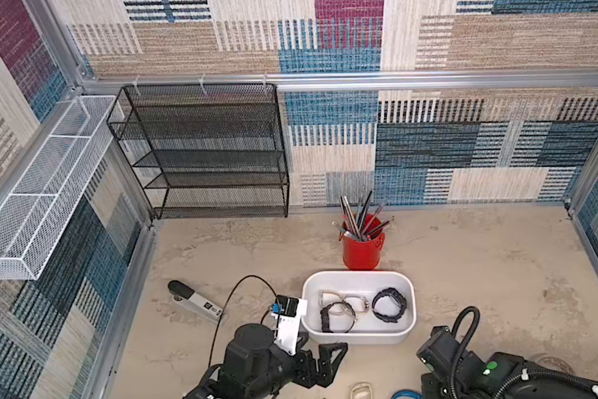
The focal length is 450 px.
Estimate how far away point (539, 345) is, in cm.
97.0
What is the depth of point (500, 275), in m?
1.101
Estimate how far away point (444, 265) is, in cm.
111.2
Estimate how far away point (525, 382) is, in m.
0.583
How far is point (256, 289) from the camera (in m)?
1.078
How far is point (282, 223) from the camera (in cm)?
120.3
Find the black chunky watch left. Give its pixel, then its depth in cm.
(325, 316), 96.2 cm
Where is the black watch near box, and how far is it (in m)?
(391, 292), 1.004 m
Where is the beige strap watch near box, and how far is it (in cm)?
(364, 304), 101.0 cm
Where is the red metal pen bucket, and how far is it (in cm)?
(364, 252), 109.6 cm
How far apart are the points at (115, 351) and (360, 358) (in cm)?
55.0
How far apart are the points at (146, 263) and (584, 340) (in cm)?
106.6
